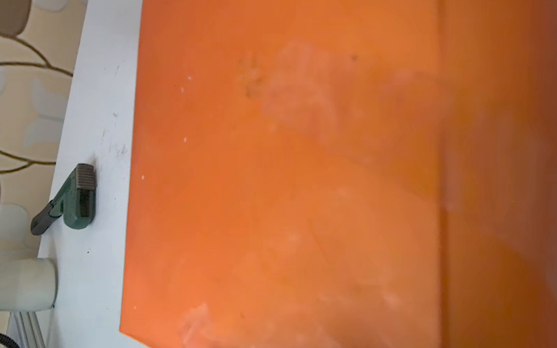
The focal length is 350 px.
- 3D dist the paper seen at (x=291, y=156) to the point at (x=55, y=5): 54.5 cm.
- 3D dist the point at (x=245, y=33) to the point at (x=253, y=74): 1.2 cm.
- 3D dist the point at (x=114, y=169) to the point at (x=267, y=69): 28.5 cm.
- 3D dist the point at (x=101, y=190) to the point at (x=95, y=69): 14.6 cm.
- the paper seen at (x=291, y=156) distance to camera: 8.5 cm.
- additional distance the point at (x=101, y=190) beyond the point at (x=253, y=74): 24.4 cm.
- shallower of the point at (x=114, y=169) and the point at (x=55, y=5): The point at (x=114, y=169).
